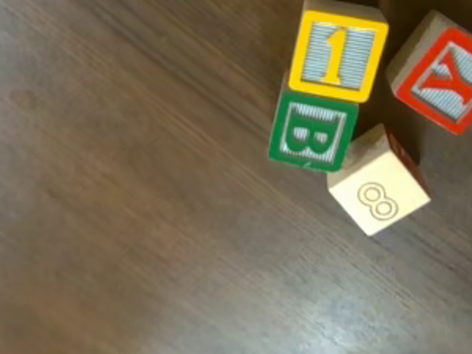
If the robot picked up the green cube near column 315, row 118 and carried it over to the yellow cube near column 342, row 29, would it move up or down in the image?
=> up
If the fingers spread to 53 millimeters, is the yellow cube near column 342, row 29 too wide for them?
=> no
